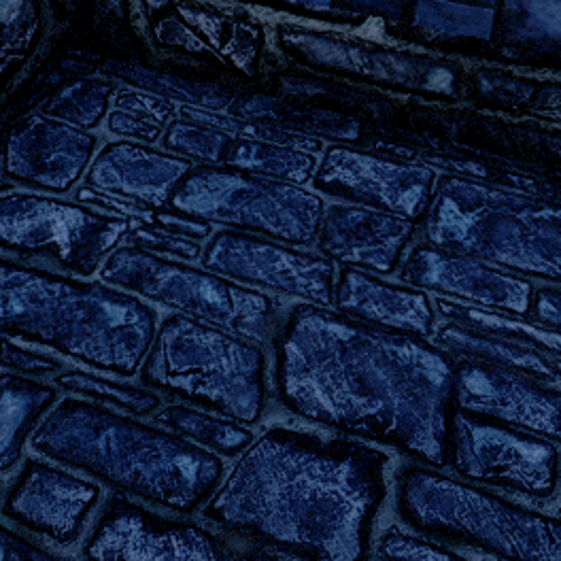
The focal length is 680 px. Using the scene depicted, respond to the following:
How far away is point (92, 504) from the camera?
1803mm

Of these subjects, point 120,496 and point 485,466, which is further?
point 485,466

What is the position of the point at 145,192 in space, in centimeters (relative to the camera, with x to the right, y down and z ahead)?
(-47, -31, 232)

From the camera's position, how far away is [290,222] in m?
2.30

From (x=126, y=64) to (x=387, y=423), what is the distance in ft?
5.50

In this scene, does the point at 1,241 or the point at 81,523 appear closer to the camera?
the point at 81,523

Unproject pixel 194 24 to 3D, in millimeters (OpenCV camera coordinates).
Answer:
(-324, -964, 2411)

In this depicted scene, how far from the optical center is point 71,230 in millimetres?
2209

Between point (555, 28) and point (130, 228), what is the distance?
1.56 m

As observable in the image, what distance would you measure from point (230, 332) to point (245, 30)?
3.59 feet

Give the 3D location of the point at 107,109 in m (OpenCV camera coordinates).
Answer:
(-0.68, -0.66, 2.51)

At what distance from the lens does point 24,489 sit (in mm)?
1802

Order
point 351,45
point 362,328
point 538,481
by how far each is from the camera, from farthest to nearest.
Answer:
point 351,45
point 362,328
point 538,481

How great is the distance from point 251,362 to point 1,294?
31.2 inches

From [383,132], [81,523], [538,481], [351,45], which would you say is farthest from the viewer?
[383,132]

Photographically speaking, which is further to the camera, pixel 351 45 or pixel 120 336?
pixel 351 45

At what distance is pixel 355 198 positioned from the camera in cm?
237

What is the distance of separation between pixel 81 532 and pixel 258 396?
0.55 m

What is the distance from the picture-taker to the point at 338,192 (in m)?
2.38

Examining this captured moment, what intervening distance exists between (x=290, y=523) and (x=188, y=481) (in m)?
0.26

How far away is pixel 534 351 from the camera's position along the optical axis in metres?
2.13

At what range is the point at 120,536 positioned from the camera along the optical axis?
1.78 meters

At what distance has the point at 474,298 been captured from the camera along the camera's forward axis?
7.24 ft
